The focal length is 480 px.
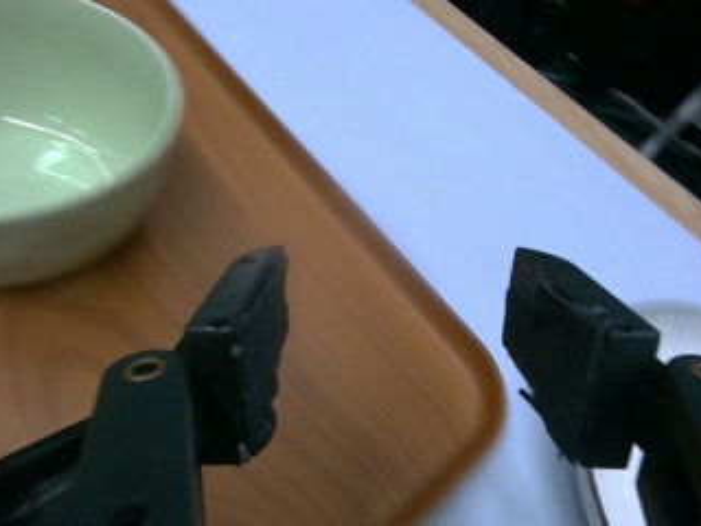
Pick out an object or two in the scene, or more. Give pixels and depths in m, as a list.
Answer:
- bowl [7,141]: 0.214 m

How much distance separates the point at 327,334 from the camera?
20.3 cm

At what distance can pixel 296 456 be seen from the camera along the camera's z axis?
0.558ft

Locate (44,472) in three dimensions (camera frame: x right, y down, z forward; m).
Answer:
(-0.041, 0.028, 0.064)

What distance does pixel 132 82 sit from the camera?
0.674 feet

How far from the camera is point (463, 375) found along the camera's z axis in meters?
0.21

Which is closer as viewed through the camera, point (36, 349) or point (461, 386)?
point (36, 349)

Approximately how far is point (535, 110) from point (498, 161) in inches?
3.65

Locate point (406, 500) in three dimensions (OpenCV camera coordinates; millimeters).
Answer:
(20, 85, 170)

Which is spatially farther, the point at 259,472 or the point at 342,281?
the point at 342,281

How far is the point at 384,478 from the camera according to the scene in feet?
0.57

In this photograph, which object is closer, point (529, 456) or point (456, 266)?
point (529, 456)

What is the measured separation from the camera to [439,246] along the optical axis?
25.6cm

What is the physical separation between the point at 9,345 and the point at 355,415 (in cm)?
12.6

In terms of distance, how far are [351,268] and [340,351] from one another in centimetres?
4.4

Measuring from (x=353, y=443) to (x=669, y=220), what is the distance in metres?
0.30

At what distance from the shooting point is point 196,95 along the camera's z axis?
0.883 ft

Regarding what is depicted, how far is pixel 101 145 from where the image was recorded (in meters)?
0.22
